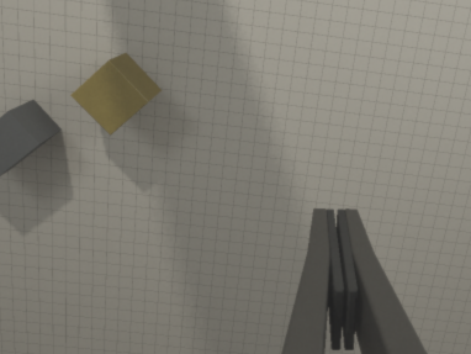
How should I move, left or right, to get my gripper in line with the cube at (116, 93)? Left.
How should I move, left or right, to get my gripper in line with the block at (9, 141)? Left.
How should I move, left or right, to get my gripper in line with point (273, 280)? Left.
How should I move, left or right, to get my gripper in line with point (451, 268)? Right.
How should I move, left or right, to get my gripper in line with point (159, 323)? Left.
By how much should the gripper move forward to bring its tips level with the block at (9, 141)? 10.3in.
